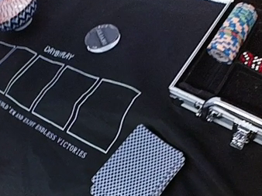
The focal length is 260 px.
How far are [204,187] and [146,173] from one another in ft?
0.21

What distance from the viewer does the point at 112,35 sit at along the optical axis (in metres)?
0.43

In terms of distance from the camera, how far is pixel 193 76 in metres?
0.33

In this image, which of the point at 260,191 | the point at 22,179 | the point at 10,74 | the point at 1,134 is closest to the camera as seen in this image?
the point at 260,191

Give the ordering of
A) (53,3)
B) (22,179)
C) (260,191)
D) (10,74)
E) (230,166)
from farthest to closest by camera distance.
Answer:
(53,3)
(10,74)
(22,179)
(230,166)
(260,191)

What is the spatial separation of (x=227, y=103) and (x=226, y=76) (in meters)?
0.07

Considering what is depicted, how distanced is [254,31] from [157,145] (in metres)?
0.23

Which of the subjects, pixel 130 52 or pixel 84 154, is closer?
pixel 84 154

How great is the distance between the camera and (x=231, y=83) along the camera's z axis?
1.080 ft

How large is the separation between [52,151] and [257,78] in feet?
0.96

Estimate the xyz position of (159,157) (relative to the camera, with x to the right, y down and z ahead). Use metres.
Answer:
(0.031, 0.065, 0.281)

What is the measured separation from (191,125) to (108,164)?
0.11 m

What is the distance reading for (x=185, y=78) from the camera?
0.33 m

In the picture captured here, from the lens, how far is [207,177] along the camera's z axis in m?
0.27

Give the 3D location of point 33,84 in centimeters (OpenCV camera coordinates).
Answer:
(-16.1, -2.5, 41.8)

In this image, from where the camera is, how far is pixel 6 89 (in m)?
0.43

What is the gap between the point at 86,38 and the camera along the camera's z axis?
0.45 m

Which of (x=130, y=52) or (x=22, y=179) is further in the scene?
(x=130, y=52)

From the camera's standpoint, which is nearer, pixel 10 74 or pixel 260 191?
pixel 260 191

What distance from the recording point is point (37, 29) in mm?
509

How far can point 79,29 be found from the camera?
47.3 cm

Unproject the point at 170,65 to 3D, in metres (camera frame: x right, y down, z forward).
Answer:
(0.057, -0.047, 0.375)

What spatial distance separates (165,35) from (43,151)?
0.836ft
